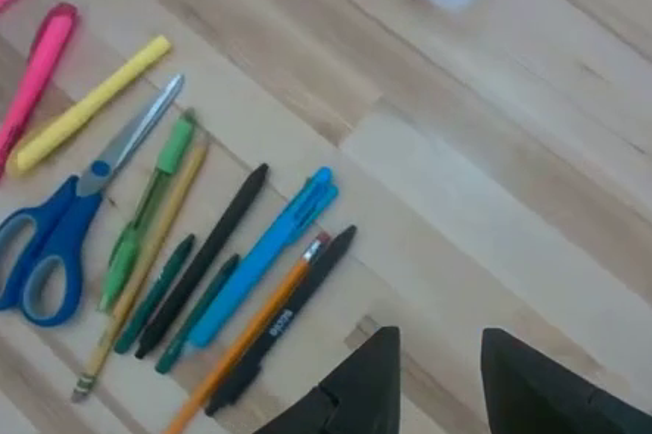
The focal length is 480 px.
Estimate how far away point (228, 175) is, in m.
0.306
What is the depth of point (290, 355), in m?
0.293
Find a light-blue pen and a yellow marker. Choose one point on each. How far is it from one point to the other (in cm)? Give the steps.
Light-blue pen: pixel (265, 253), depth ≈ 29.0 cm
Yellow marker: pixel (89, 102), depth ≈ 31.2 cm
Gap in the image plane ≈ 15.9 cm
Depth gap = 31.2 - 29.0 = 2.2 cm
Total distance = √(gap in the image plane² + depth gap²) = √(15.9² + 2.2²) = 16.1 cm
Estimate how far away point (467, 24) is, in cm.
29.4
